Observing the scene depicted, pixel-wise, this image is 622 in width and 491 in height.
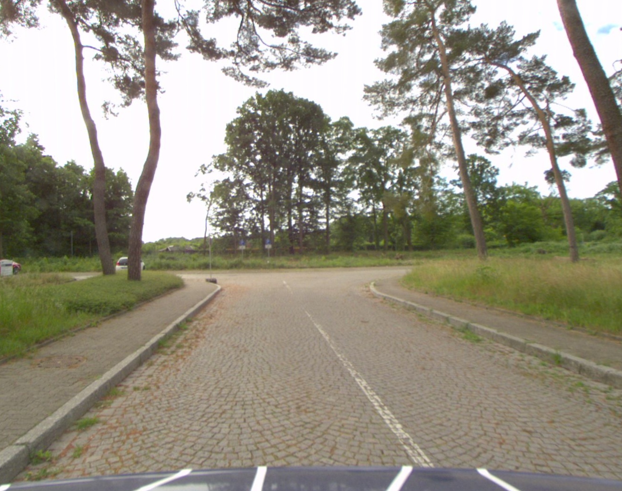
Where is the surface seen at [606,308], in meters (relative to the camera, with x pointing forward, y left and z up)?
(8.33, -5.20, -1.13)

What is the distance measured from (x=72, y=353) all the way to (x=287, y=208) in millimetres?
63734

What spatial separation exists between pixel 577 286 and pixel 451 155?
1019 inches

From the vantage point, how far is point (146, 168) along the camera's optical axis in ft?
50.3

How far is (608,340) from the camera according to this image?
7.54 meters

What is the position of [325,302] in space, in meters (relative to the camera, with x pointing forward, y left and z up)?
(14.31, -0.38, -1.90)

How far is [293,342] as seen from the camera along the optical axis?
8.09m

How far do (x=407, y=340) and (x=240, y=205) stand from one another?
219 feet

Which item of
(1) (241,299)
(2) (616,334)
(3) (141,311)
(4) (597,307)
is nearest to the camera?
(2) (616,334)

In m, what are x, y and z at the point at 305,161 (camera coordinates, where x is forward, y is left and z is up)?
(68.88, 1.35, 13.28)

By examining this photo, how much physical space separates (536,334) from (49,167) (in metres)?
73.0

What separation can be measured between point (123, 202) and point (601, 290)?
66844 millimetres

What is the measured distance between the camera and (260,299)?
50.2ft

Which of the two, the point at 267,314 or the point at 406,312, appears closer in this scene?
the point at 267,314

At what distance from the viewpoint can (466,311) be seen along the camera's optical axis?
11571mm

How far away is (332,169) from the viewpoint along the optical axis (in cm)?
7058

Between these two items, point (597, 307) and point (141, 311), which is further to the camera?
point (141, 311)

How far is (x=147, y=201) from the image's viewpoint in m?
15.5

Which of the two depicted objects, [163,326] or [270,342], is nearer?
[270,342]

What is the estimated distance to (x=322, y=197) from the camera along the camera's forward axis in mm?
73002

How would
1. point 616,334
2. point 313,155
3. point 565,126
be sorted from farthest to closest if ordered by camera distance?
point 313,155 > point 565,126 > point 616,334

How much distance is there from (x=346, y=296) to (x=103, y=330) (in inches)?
384

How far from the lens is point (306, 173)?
6867 cm
